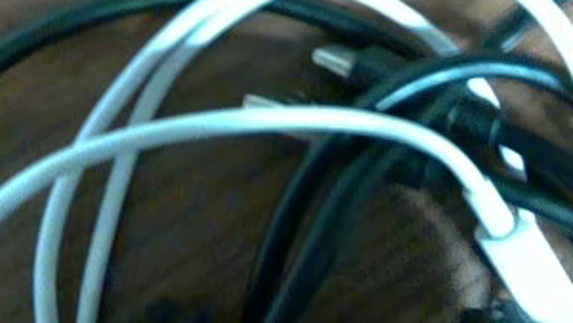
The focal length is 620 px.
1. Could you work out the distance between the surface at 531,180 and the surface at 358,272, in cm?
3.3 cm
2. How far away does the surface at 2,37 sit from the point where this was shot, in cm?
10.8 cm
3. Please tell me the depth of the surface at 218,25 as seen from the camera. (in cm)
10.4 cm
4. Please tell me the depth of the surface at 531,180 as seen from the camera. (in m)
0.095 m
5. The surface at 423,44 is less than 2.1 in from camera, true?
no
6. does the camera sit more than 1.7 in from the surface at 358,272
yes
